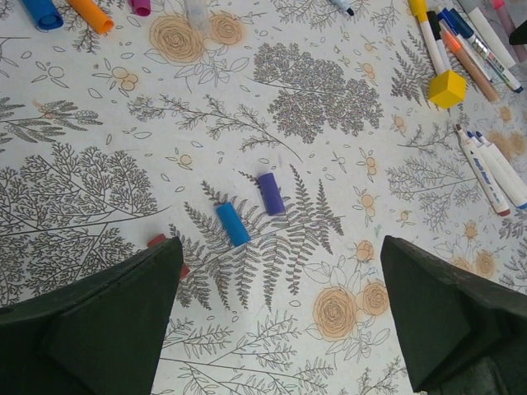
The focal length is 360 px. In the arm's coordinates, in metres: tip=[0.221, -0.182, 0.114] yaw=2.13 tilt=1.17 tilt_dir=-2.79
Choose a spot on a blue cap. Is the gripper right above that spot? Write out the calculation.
Blue cap: at (463, 28)
Spot straight below the gripper: (214, 263)
Error right in the image ≈ 0.273 m
Error up in the image ≈ 0.278 m
Image right, in the arm's axes = (cos(yaw), sin(yaw)) = (cos(2.13), sin(2.13)) = (-0.531, 0.848)
Image up, in the arm's axes = (-sin(yaw), cos(yaw)) = (-0.848, -0.531)
Move = error right * image right + error up * image up = 0.273 * (-0.531, 0.848) + 0.278 * (-0.848, -0.531) = (-0.381, 0.084) m
Goal = tip + move = (0.221, -0.182) + (-0.381, 0.084) = (-0.160, -0.098) m
Distance to move = sqrt((-0.381)^2 + 0.084^2) = 0.390 m
Lined up (within 0.02 m)? 0.390 >= 0.02, so no
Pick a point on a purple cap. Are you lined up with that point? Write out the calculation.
Purple cap: at (266, 180)
Spot straight below the gripper: (214, 263)
Error right in the image ≈ 0.035 m
Error up in the image ≈ 0.061 m
Image right, in the arm's axes = (cos(yaw), sin(yaw)) = (cos(2.13), sin(2.13)) = (-0.531, 0.848)
Image up, in the arm's axes = (-sin(yaw), cos(yaw)) = (-0.848, -0.531)
Move = error right * image right + error up * image up = 0.035 * (-0.531, 0.848) + 0.061 * (-0.848, -0.531) = (-0.070, -0.003) m
Goal = tip + move = (0.221, -0.182) + (-0.070, -0.003) = (0.151, -0.185) m
Distance to move = sqrt((-0.070)^2 + (-0.003)^2) = 0.070 m
Lined up (within 0.02 m)? 0.070 >= 0.02, so no
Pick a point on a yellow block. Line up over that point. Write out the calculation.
Yellow block: at (448, 84)
Spot straight below the gripper: (214, 263)
Error right in the image ≈ 0.219 m
Error up in the image ≈ 0.183 m
Image right, in the arm's axes = (cos(yaw), sin(yaw)) = (cos(2.13), sin(2.13)) = (-0.531, 0.848)
Image up, in the arm's axes = (-sin(yaw), cos(yaw)) = (-0.848, -0.531)
Move = error right * image right + error up * image up = 0.219 * (-0.531, 0.848) + 0.183 * (-0.848, -0.531) = (-0.271, 0.089) m
Goal = tip + move = (0.221, -0.182) + (-0.271, 0.089) = (-0.050, -0.093) m
Distance to move = sqrt((-0.271)^2 + 0.089^2) = 0.285 m
Lined up already (within 0.02 m)? 0.285 >= 0.02, so no
